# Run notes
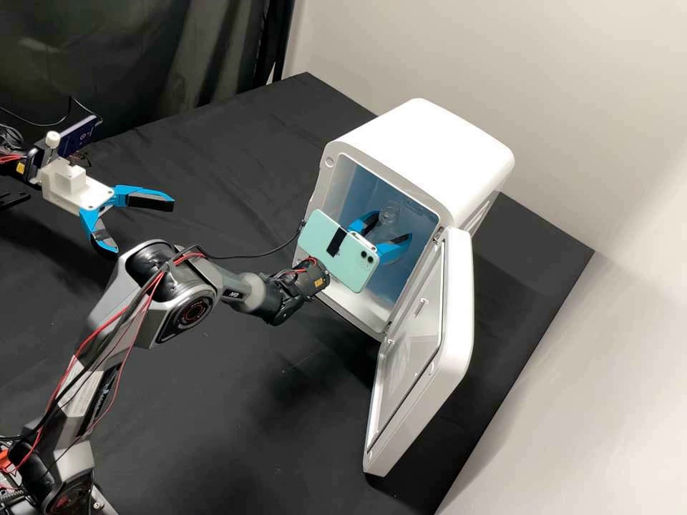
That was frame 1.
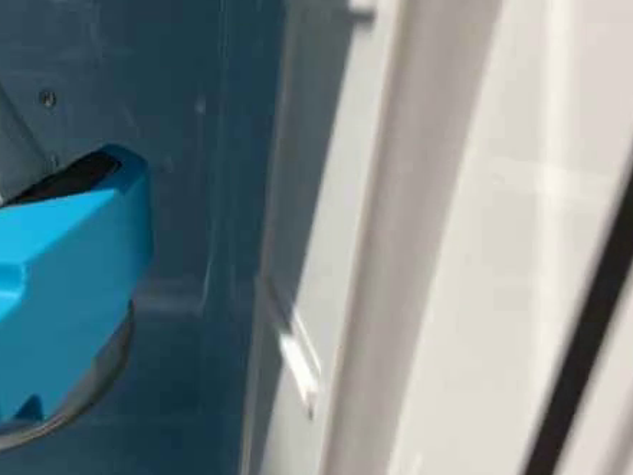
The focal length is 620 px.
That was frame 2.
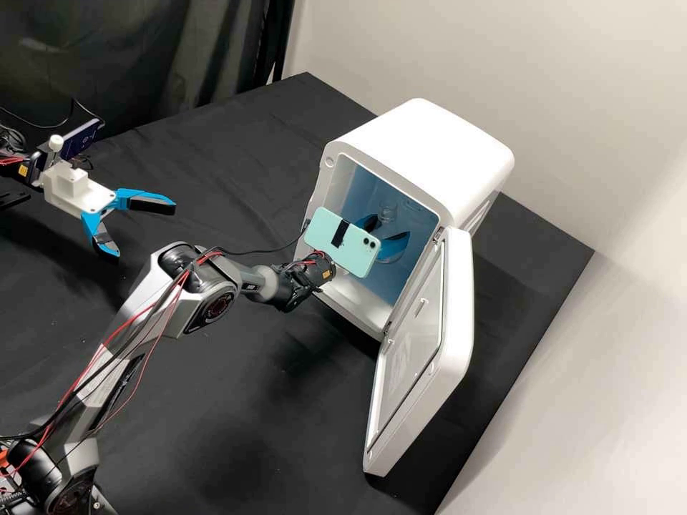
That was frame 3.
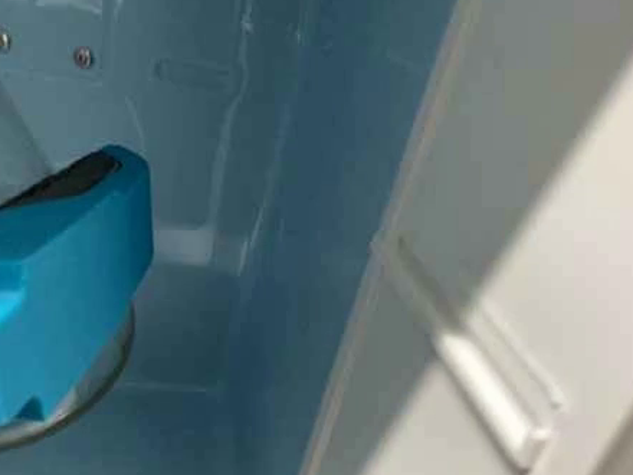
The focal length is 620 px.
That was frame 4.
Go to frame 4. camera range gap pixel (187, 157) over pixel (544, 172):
0.16 m
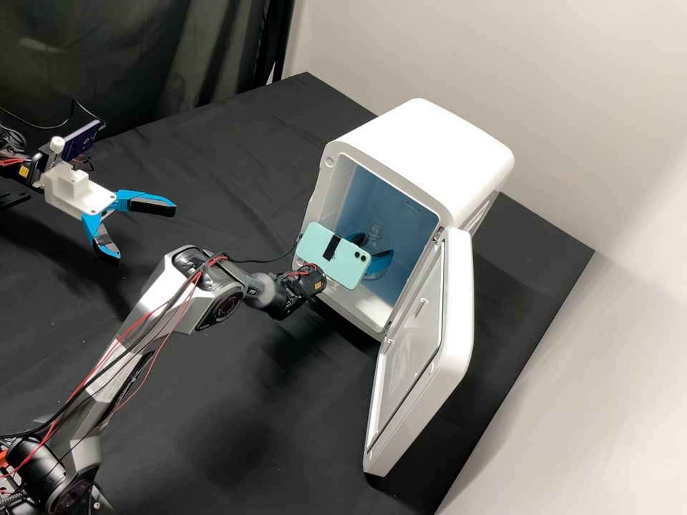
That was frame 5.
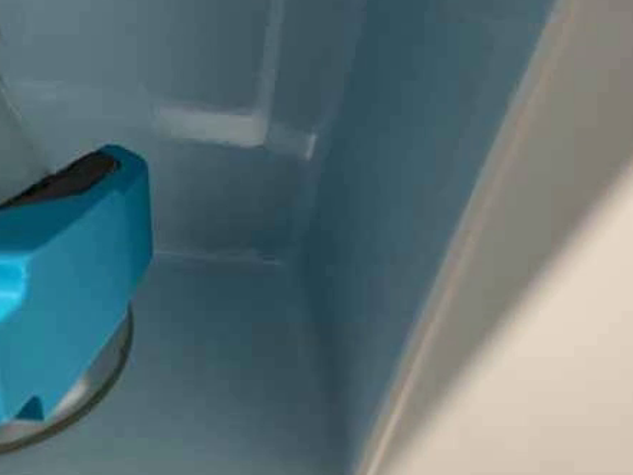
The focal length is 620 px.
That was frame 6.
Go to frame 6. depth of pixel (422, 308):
0.18 m
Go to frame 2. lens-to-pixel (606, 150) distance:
0.09 m
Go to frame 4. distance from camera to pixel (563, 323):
0.10 m
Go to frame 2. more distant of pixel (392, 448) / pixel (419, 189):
pixel (392, 448)
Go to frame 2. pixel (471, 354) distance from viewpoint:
0.12 m
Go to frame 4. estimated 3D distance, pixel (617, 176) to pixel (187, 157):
0.21 m
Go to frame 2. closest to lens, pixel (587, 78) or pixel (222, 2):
pixel (587, 78)
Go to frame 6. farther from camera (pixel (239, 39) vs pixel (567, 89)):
pixel (239, 39)
